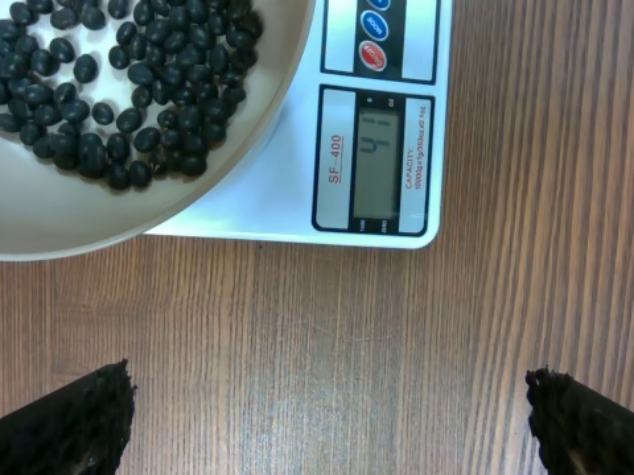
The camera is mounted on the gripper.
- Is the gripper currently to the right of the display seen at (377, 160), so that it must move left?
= Nope.
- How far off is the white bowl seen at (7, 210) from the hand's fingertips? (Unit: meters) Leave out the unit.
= 0.137
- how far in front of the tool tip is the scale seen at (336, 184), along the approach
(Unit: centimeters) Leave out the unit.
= 12.0
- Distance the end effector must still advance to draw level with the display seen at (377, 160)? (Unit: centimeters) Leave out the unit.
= 12.7
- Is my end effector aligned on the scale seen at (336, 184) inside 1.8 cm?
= Yep.
